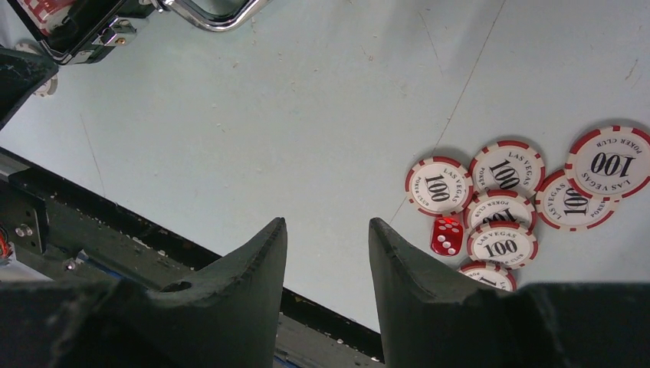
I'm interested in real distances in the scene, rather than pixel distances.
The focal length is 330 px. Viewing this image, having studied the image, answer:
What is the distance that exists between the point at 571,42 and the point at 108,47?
0.880 feet

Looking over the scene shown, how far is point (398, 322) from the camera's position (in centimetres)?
8.4

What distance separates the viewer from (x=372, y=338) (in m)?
0.277

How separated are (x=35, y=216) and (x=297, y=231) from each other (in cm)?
27.2

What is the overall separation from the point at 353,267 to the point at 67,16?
239mm

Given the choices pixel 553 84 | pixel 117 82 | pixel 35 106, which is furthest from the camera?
pixel 35 106

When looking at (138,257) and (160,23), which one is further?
(138,257)

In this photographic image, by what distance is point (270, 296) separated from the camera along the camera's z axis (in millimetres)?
109

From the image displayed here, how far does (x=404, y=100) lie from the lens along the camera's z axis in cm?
19.0

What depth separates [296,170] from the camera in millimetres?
230

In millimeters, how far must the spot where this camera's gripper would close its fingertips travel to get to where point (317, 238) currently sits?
102

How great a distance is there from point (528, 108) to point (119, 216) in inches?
13.23

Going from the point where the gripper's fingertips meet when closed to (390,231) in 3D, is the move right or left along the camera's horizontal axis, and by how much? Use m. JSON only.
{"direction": "right", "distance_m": 0.024}

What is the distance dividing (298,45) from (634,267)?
0.236 metres

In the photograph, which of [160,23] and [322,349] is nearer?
[160,23]

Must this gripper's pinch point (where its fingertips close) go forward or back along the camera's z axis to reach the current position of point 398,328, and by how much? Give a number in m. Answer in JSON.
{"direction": "back", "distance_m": 0.066}

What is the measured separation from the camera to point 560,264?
20.3 centimetres

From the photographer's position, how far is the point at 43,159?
29.9cm

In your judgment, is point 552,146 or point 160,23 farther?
point 160,23

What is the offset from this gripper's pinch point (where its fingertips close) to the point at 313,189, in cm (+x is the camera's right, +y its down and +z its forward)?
(-0.9, -1.4, 8.2)

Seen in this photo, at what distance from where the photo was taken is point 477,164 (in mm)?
190

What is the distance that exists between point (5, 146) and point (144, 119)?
0.174 metres

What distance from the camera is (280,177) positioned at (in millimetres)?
236

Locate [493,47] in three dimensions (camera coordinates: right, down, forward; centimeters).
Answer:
(8.4, -7.0, 16.7)

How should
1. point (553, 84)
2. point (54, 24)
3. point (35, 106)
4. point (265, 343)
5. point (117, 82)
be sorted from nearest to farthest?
point (265, 343) → point (553, 84) → point (54, 24) → point (117, 82) → point (35, 106)

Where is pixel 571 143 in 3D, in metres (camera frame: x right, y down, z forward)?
(0.131, -0.022, 0.175)

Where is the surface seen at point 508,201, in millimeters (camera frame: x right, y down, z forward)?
(105, 10, 190)
